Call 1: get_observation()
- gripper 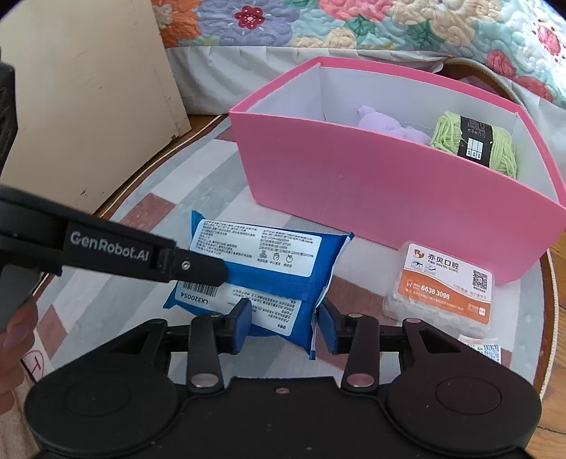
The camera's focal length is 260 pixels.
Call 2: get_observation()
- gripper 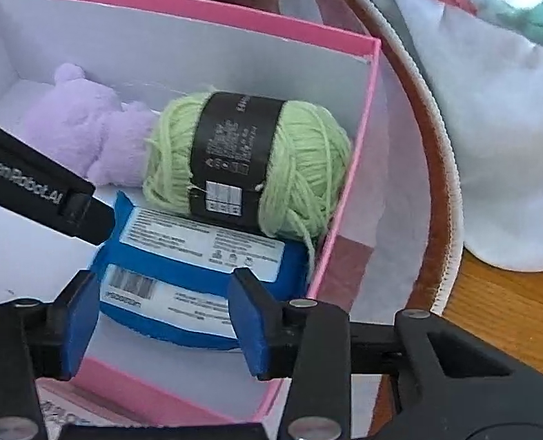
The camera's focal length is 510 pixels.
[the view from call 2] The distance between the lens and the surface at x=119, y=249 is 0.28 m.
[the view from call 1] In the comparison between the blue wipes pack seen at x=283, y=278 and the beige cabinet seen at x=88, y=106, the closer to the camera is the blue wipes pack.
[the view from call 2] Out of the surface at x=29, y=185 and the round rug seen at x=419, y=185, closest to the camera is the surface at x=29, y=185.
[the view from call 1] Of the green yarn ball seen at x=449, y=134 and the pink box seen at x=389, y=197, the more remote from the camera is the green yarn ball.
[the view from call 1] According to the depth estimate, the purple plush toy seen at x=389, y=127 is 0.28 m from the camera.
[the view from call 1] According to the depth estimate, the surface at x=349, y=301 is 0.20 m from the camera.
